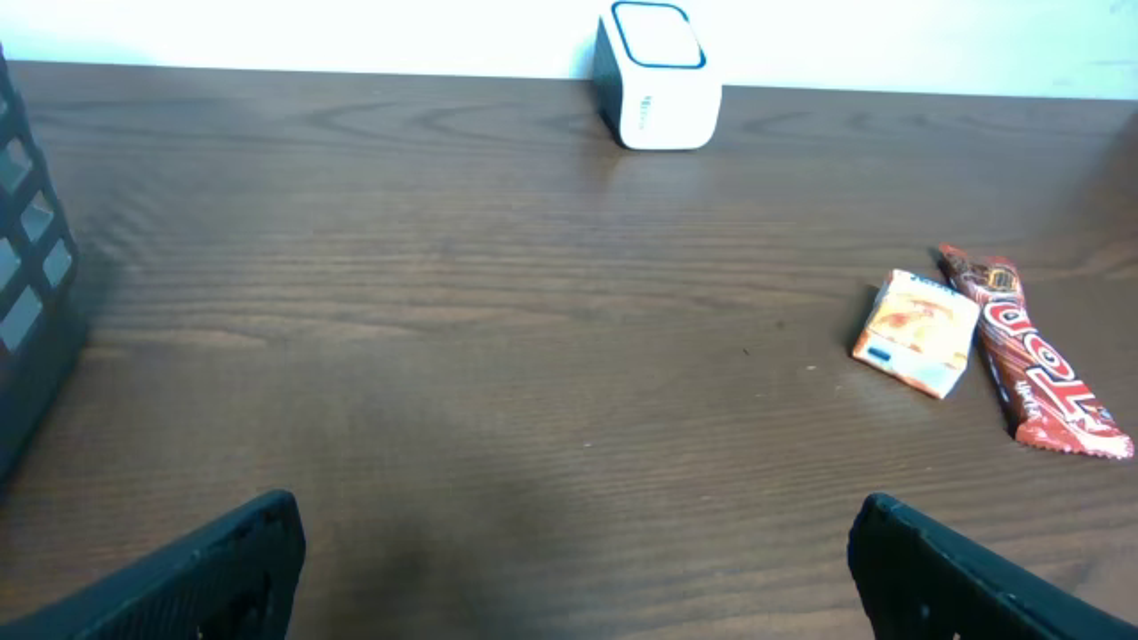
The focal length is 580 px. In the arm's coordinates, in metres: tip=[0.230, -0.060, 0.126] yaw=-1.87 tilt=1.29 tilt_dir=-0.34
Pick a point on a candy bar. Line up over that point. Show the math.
Candy bar: at (1064, 424)
Where the gripper would land: below the image
Offset right in the image ≈ 0.281 m
Offset up in the image ≈ 0.141 m
Image right, in the arm's axes = (cos(yaw), sin(yaw)) = (cos(-1.87), sin(-1.87)) = (-0.295, -0.956)
Image up, in the arm's axes = (-sin(yaw), cos(yaw)) = (0.956, -0.295)
Move = offset right × image right + offset up × image up = 0.281 × (-0.295, -0.956) + 0.141 × (0.956, -0.295) = (0.052, -0.310) m
Goal = tip + move = (0.230, -0.060) + (0.052, -0.310) = (0.282, -0.370) m
Distance to move = √(0.052² + (-0.310)²) = 0.314 m
Lined up already (within 0.02 m)? 0.314 ≥ 0.02, so no
